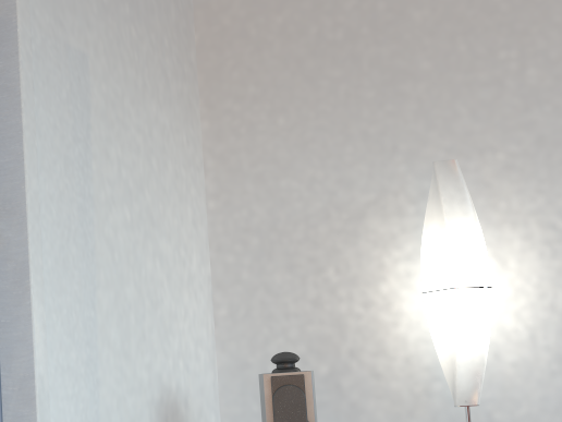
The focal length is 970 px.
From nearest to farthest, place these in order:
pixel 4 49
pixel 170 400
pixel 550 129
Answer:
1. pixel 4 49
2. pixel 170 400
3. pixel 550 129

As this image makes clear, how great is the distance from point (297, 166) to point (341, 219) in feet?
1.02

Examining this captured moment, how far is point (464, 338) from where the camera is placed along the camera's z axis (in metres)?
3.70

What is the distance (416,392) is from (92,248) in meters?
1.67

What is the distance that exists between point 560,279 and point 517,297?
180 mm

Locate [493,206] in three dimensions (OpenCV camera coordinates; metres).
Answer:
(0.88, -0.01, 4.12)

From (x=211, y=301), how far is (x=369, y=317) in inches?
28.0

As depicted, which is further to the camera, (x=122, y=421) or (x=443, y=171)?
(x=443, y=171)

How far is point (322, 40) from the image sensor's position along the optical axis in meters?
4.39

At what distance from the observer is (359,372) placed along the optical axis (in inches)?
163

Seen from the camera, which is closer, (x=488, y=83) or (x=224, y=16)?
(x=488, y=83)

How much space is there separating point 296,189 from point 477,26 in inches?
40.3

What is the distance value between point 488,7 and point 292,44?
85cm

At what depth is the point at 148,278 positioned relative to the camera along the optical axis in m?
3.57

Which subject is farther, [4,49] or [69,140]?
[69,140]

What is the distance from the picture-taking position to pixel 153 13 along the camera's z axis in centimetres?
397

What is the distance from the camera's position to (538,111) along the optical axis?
4136 millimetres

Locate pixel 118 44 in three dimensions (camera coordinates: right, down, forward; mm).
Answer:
(-595, -606, 3539)

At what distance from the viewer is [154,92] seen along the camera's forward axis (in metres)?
3.87

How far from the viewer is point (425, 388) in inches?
160

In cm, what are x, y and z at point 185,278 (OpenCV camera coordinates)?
(-40, 28, 400)

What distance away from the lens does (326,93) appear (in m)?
4.35

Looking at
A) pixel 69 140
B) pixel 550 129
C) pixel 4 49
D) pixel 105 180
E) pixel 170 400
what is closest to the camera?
pixel 4 49
